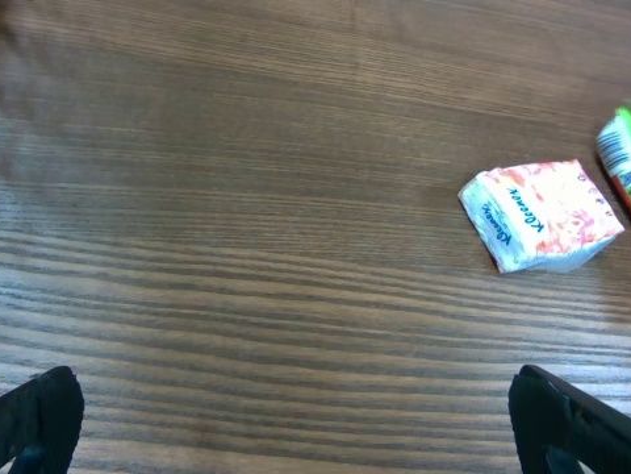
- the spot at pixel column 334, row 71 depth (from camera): 28 cm
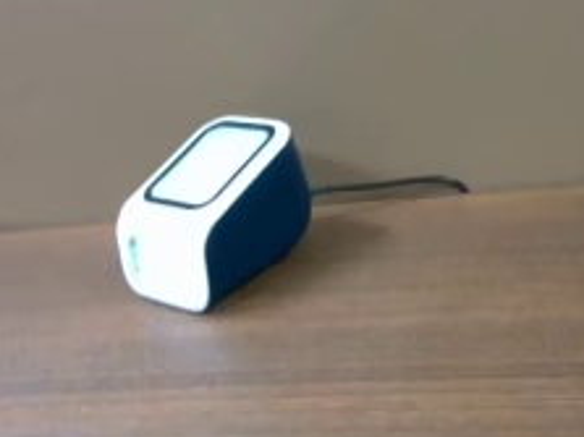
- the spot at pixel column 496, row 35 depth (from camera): 57 cm
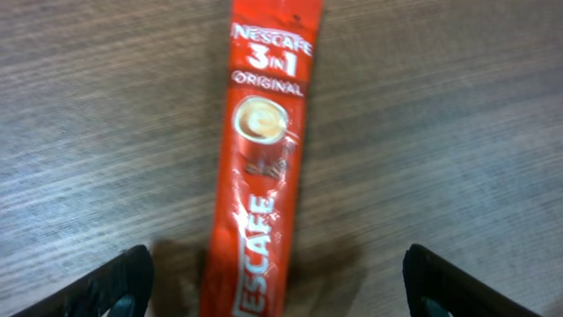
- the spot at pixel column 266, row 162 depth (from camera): 10 cm
